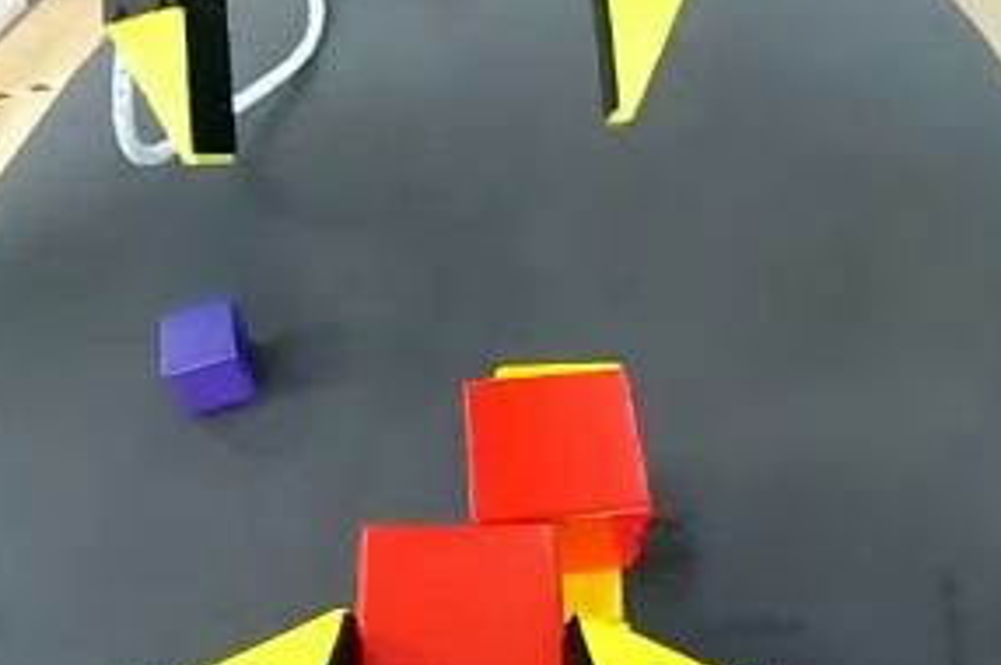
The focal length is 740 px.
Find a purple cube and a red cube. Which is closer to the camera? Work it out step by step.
Purple cube: at (204, 351), depth ≈ 25.8 cm
Red cube: at (554, 449), depth ≈ 12.7 cm
Depths: 12.7 < 25.8
Closer to the camera: red cube
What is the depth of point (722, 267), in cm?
30.8
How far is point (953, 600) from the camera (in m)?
0.21
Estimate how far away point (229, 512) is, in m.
0.25
